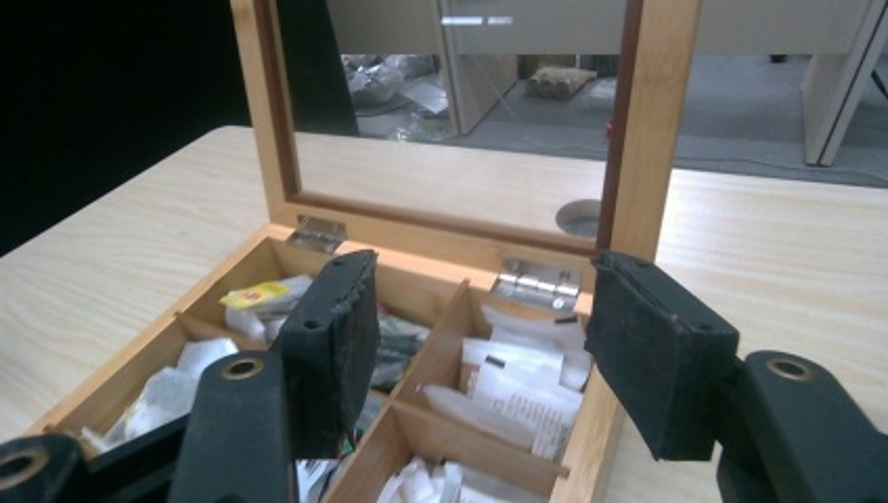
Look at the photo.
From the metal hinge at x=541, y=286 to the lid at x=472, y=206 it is 2 inches.
